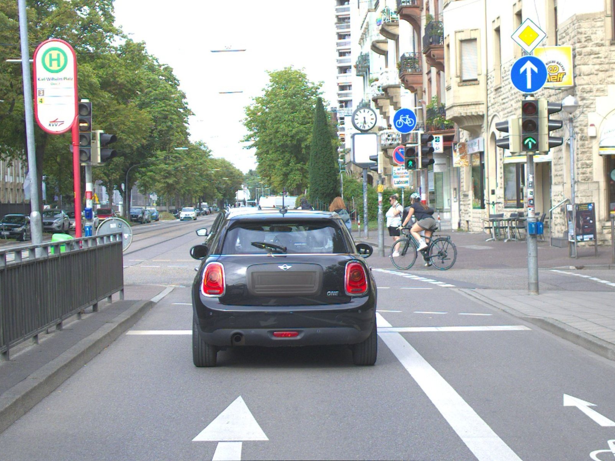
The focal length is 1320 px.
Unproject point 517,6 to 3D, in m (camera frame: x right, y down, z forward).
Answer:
(6.95, -7.37, 43.52)

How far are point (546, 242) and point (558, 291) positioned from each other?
1495cm

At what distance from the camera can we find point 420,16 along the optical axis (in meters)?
69.1

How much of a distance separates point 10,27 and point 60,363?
56.1 meters

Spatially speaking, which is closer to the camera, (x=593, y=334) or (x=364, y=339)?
(x=364, y=339)

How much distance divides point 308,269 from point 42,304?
2.92 metres

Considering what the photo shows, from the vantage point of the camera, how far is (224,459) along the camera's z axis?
25.5 ft

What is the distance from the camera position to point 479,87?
47649 mm

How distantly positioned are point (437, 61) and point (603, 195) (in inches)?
1338

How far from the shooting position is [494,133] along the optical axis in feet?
156

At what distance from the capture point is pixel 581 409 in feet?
31.7

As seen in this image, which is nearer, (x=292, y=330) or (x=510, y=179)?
(x=292, y=330)

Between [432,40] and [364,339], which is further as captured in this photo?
[432,40]

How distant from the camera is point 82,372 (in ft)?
38.0

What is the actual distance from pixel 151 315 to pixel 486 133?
3384cm

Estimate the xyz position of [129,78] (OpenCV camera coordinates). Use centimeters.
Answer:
(-1055, -898, 7802)

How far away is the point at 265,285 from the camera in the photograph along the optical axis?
11.0 meters

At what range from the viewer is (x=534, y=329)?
15.4m

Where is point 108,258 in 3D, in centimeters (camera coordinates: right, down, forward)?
(-262, 37, 1739)

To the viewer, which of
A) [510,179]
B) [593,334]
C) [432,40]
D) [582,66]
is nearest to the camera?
[593,334]

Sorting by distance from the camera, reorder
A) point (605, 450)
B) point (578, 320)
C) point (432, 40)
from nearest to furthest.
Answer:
point (605, 450) → point (578, 320) → point (432, 40)

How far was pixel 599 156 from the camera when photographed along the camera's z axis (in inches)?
1309

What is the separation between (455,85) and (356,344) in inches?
1939
